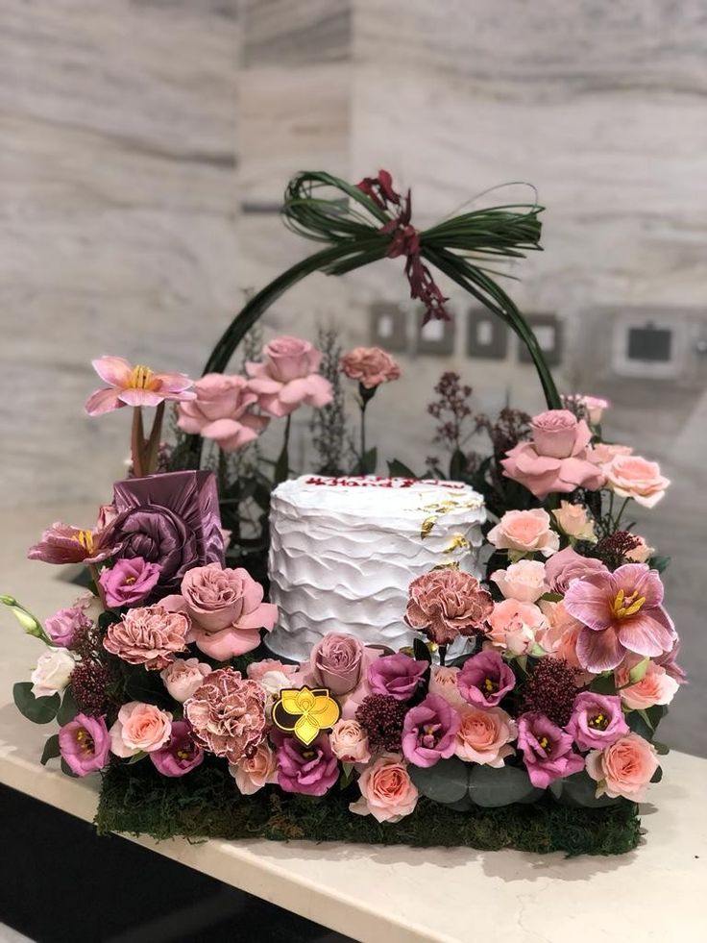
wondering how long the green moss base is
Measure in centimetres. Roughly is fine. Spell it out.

Thirty-six centimetres.

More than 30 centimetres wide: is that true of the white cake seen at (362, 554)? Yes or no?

No.

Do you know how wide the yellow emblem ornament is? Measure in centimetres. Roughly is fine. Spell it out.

Four centimetres.

